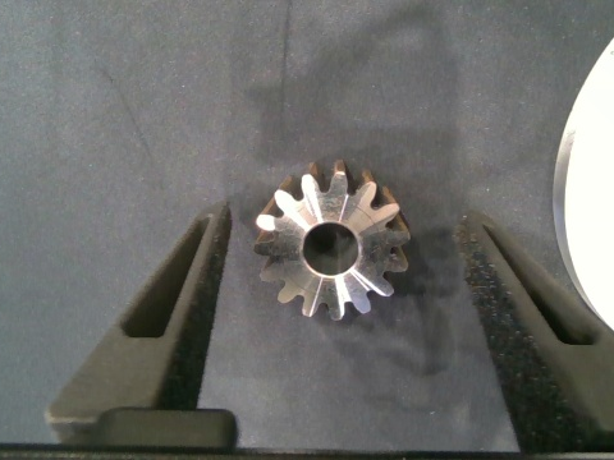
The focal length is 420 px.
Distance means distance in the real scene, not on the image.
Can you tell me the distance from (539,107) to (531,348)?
7.5 cm

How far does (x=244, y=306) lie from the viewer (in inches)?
5.67

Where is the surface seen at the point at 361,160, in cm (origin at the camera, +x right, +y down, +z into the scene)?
(1.7, -2.1, 12.7)

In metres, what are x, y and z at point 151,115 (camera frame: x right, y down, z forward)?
(-0.048, -0.035, 0.127)

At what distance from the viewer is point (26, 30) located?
0.400 feet

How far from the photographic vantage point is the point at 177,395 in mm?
72

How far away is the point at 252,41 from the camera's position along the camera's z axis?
119 mm

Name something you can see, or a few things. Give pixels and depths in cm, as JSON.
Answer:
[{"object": "loose planetary gear", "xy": [331, 243], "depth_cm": 11.9}]

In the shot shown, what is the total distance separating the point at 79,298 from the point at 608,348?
154 millimetres

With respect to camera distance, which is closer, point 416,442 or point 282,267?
point 282,267

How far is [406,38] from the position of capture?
116mm

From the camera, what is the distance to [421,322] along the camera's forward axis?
0.14 meters

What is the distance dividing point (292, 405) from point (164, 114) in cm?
11.2

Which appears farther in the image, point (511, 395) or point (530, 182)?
point (530, 182)

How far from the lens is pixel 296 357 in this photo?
5.86 inches

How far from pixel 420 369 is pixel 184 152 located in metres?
0.11

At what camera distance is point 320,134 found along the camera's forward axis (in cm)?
12.5
